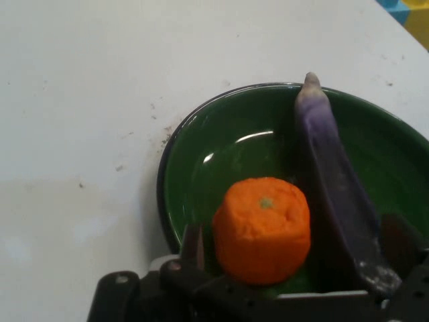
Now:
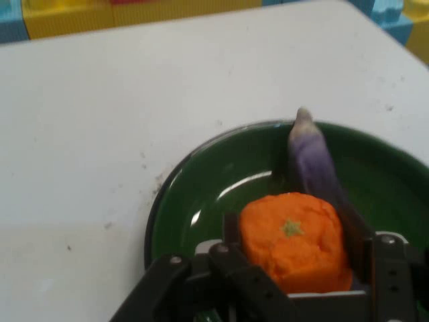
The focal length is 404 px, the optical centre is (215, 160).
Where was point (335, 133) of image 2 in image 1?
[340, 99]
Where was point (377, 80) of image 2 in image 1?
[379, 55]
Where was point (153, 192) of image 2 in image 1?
[163, 141]
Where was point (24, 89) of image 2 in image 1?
[35, 33]
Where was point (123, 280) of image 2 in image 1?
[134, 217]
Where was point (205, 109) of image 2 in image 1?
[214, 68]
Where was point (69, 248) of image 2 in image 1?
[81, 186]
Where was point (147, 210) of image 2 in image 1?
[157, 157]
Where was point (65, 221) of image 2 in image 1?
[77, 161]
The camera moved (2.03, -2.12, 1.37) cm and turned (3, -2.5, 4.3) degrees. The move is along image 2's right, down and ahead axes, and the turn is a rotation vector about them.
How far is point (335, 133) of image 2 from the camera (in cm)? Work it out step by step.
Match in image 1: (340, 99)
Lens distortion: small
Corrected for the turn = (340, 99) rotated by (-3, 2.5, -4.3) degrees = (354, 110)
Shift in y = 110 − 133 = -23 px
Pixels from centre = 110 − 160 = -50 px
Depth = (focal length × move down − pixels from centre × move ahead) / shift = (404 × (-2.12) − (-50) × 1.37) / (-23) = (-856.48 − (-68.5)) / (-23) = -787.98 / (-23) = 34.3 cm
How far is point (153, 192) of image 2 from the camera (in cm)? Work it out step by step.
Match in image 1: (163, 141)
Lens distortion: small
Corrected for the turn = (163, 141) rotated by (-3, 2.5, -4.3) degrees = (180, 165)
Shift in x = 180 − 153 = 27 px
Pixels from centre = 180 − 215 = -35 px
Depth = (focal length × move right − pixels from centre × move ahead) / shift = (404 × 2.03 − (-35) × 1.37) / 27 = (820.12 − (-47.95)) / 27 = 868.07 / 27 = 32.2 cm
